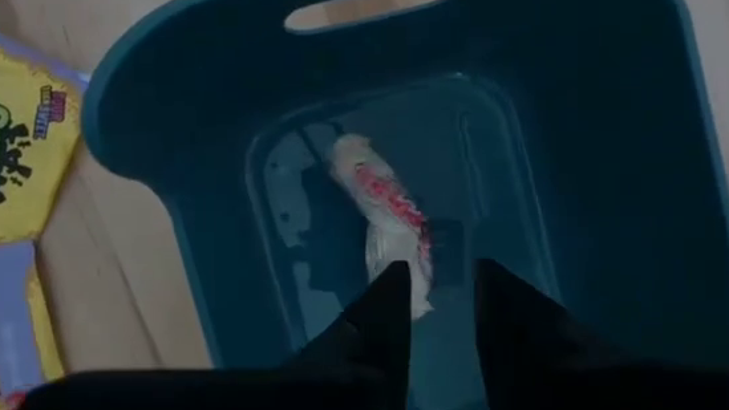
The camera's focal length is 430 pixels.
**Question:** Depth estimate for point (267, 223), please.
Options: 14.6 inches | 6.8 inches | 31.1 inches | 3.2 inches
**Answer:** 6.8 inches

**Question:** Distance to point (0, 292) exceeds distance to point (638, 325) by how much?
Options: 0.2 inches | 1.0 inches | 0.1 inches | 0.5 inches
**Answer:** 1.0 inches

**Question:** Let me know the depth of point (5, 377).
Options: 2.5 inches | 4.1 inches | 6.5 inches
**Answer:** 6.5 inches

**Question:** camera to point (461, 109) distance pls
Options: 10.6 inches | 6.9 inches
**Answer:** 6.9 inches

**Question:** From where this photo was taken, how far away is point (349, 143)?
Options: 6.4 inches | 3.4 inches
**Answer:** 6.4 inches

